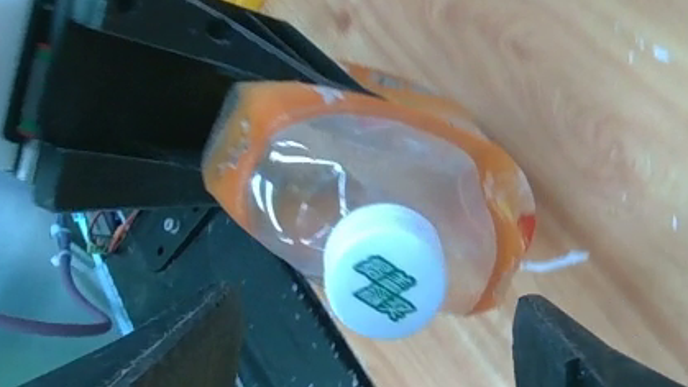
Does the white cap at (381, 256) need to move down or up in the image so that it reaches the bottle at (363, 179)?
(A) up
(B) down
(A)
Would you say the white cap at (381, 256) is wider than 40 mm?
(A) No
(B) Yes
(A)
